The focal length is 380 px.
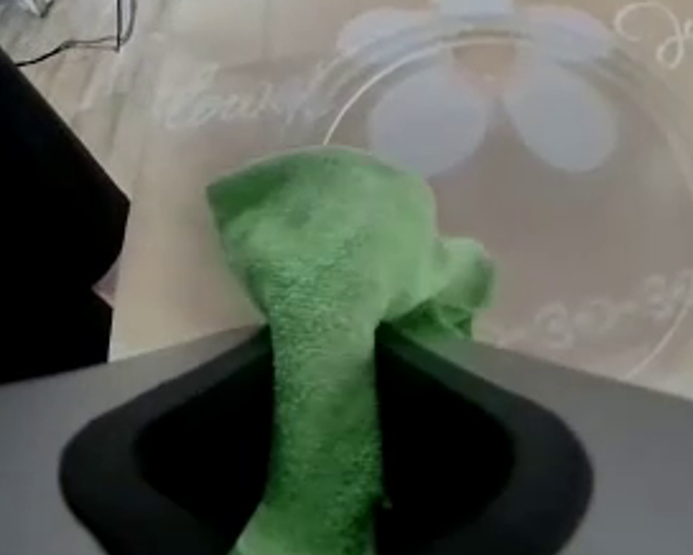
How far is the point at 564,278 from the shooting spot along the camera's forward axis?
0.161m

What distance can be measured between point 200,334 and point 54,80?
196.2cm

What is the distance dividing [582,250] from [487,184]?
5.3cm

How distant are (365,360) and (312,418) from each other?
0.068 ft

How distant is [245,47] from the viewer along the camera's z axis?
0.719 feet

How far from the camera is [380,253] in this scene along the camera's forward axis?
108 mm

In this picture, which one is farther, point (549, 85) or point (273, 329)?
point (549, 85)

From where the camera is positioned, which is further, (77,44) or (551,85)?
(77,44)

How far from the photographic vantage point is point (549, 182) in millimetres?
171

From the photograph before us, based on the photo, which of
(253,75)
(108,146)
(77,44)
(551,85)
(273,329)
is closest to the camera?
(273,329)

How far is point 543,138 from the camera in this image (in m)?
0.176

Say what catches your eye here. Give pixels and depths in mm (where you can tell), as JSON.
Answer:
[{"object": "glass plate", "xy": [628, 184]}, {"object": "green cloth", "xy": [322, 334], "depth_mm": 106}]

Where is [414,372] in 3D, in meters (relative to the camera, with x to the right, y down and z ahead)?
(0.016, 0.023, 0.095)

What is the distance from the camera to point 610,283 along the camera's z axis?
0.516 feet

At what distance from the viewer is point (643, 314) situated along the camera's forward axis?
152 mm

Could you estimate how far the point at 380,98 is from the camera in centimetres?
19.4

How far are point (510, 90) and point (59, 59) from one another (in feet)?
6.970

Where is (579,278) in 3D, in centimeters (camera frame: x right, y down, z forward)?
(10.1, 0.6, 16.0)
